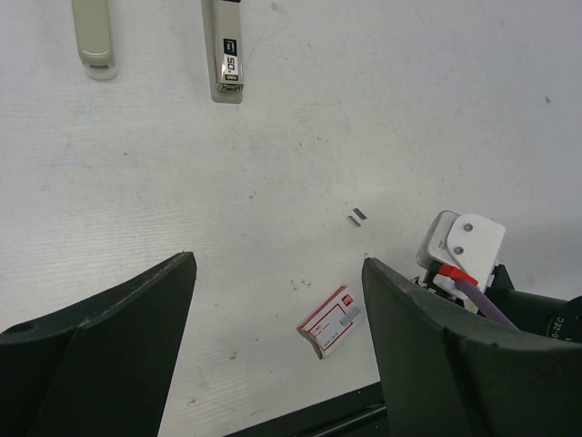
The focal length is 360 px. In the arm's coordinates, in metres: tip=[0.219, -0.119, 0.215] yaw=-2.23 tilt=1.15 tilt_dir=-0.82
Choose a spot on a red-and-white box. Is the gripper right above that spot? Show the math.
Red-and-white box: at (330, 323)
Spot straight below the gripper: (210, 287)
Gap right in the image ~ 0.119 m
Gap up in the image ~ -0.032 m
Image right, in the arm's axes = (cos(yaw), sin(yaw)) = (cos(-2.23), sin(-2.23)) = (-0.612, -0.790)
Image up, in the arm's axes = (-sin(yaw), cos(yaw)) = (0.790, -0.612)
Move = gap right * image right + gap up * image up = 0.119 * (-0.612, -0.790) + (-0.032) * (0.790, -0.612) = (-0.098, -0.074) m
Target = tip + move = (0.219, -0.119) + (-0.098, -0.074) = (0.121, -0.193) m
Length of the move = sqrt((-0.098)**2 + (-0.074)**2) = 0.123 m
Lined up (within 0.02 m)? 0.123 >= 0.02, so no
